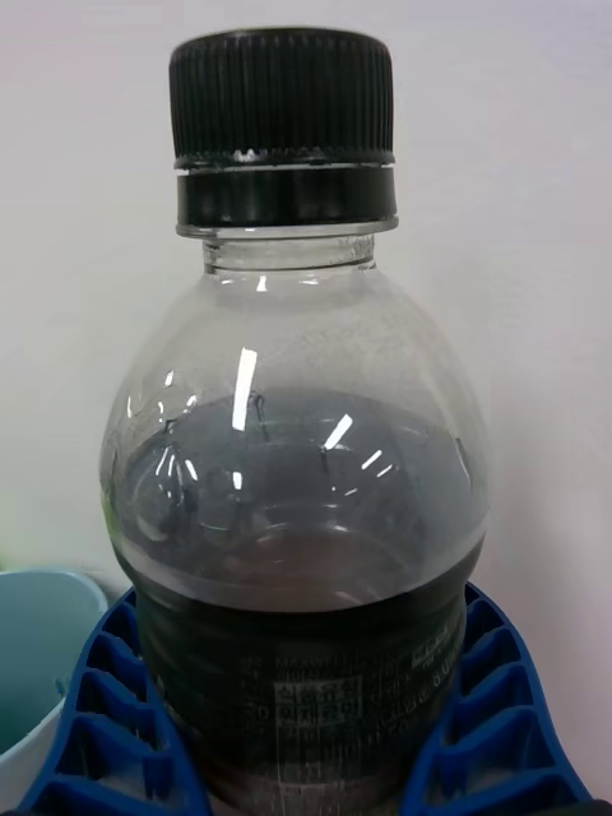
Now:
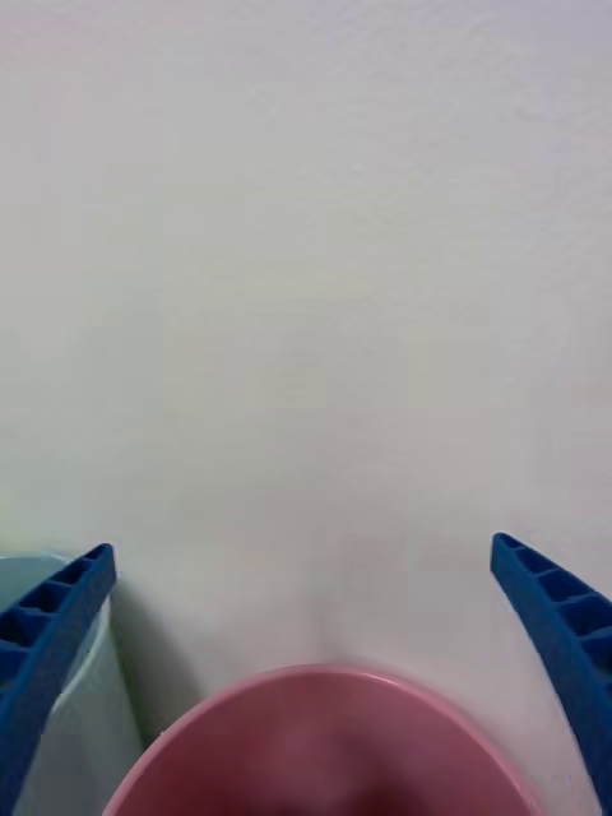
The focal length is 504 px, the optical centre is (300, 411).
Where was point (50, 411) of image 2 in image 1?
[44, 432]
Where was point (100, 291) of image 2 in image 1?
[84, 319]
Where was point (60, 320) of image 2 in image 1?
[49, 347]
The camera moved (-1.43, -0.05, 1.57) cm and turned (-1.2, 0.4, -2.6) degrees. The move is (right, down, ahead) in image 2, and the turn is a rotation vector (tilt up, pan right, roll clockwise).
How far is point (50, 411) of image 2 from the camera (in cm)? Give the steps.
Same point in image 1: (44, 432)
Lens distortion: small
With the camera's turn undone = (44, 432) rotated by (1.2, -0.4, 2.6) degrees = (39, 410)
Shift in x = 39 - 50 = -11 px
Pixels from centre = 39 - 300 = -261 px
Depth = (focal length × move right - pixels from centre × move ahead) / shift = (504 × (-1.43) - (-261) × 1.57) / (-11) = (-720.72 - (-409.77)) / (-11) = -310.95 / (-11) = 28.3 cm
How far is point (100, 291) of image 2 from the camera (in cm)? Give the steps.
Same point in image 1: (84, 319)
Lens distortion: small
With the camera's turn undone = (84, 319) rotated by (1.2, -0.4, 2.6) degrees = (84, 298)
Shift in x = 84 - 100 = -16 px
Pixels from centre = 84 - 300 = -216 px
Depth = (focal length × move right - pixels from centre × move ahead) / shift = (504 × (-1.43) - (-216) × 1.57) / (-16) = (-720.72 - (-339.12)) / (-16) = -381.6 / (-16) = 23.9 cm
